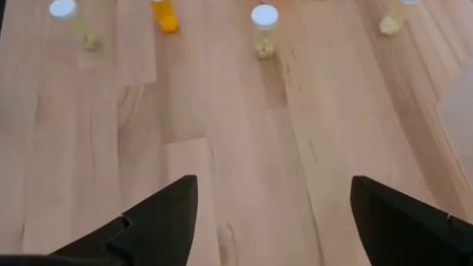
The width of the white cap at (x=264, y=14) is 3 cm.
